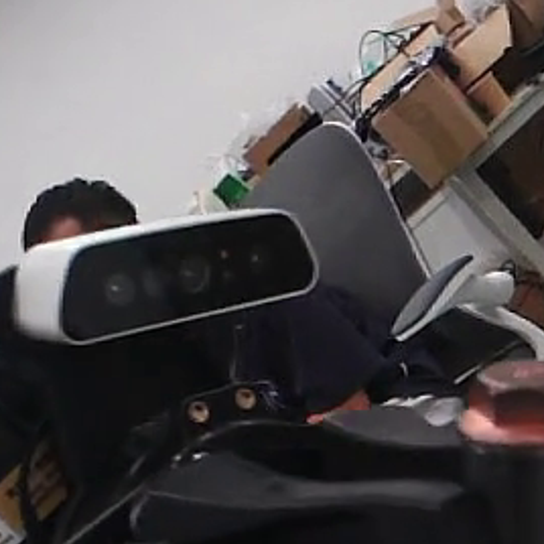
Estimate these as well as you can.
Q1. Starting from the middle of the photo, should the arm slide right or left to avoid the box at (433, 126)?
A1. Left.

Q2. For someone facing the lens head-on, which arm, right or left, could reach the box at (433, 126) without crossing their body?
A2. Left.

